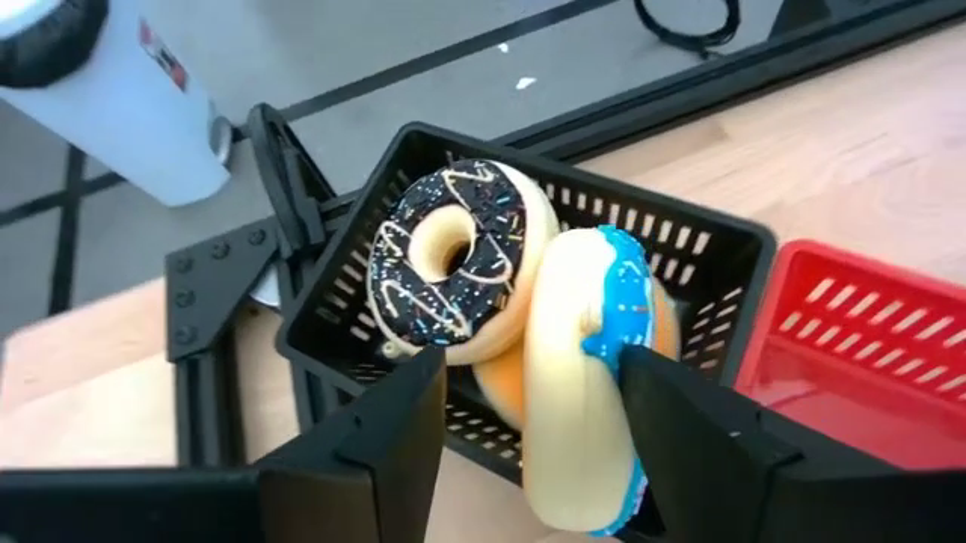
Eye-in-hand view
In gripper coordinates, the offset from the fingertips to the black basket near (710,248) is 74 millimetres to the right, 3 millimetres up and 81 millimetres forward.
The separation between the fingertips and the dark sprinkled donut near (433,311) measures 76 millimetres.
